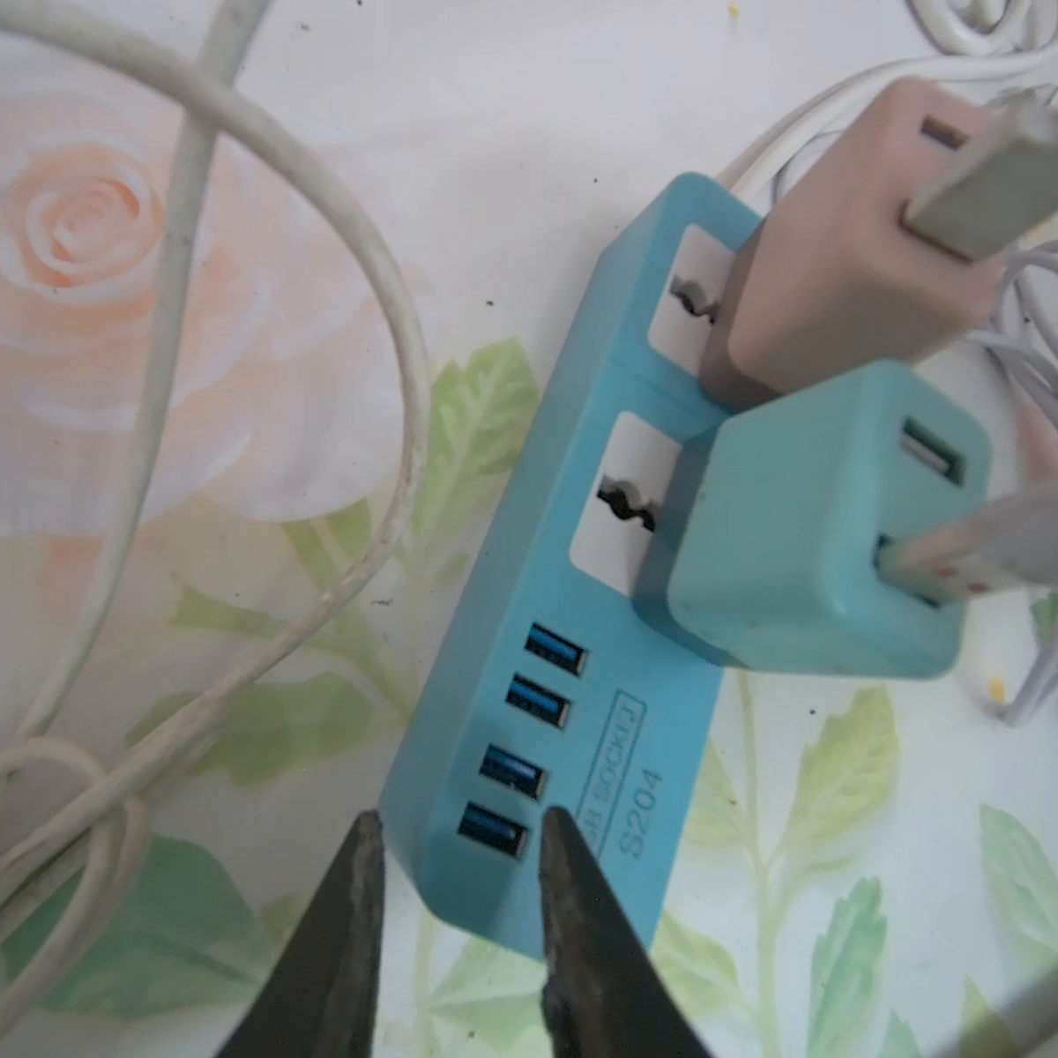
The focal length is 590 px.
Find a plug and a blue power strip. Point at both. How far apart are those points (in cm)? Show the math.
Plug: at (842, 292), depth ≈ 9.7 cm
Blue power strip: at (566, 707), depth ≈ 11.2 cm
Gap in the image plane ≈ 8.0 cm
Depth gap = 11.2 - 9.7 = 1.5 cm
Total distance = sqrt(gap in the image plane^2 + depth gap^2) = sqrt(8.0^2 + 1.5^2) = 8.1 cm
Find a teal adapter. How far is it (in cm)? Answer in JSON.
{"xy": [853, 465], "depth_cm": 8.4}
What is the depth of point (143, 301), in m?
0.128
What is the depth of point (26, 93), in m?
0.128
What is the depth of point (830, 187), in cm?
10.5
